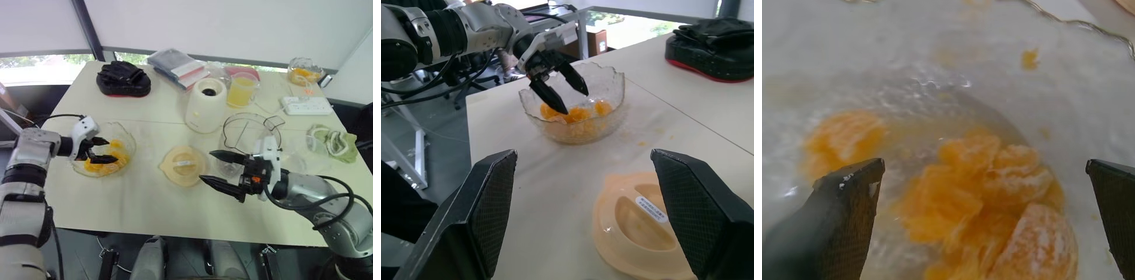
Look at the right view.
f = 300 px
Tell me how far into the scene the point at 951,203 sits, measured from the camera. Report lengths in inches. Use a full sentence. Along the camera's viewing axis, the point at 951,203 is 4.9 in out.
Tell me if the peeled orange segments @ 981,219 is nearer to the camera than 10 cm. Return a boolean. False
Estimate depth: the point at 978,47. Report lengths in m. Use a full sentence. Seen from the camera, the point at 978,47 lies at a depth of 0.178 m.
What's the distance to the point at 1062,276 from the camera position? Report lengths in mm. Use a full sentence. Relative to the camera, the point at 1062,276 sits at a depth of 115 mm.
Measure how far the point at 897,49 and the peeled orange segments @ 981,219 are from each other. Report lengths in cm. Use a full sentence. As the crow flies, the point at 897,49 to the peeled orange segments @ 981,219 is 10.8 cm.
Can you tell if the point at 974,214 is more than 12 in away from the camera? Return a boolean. False
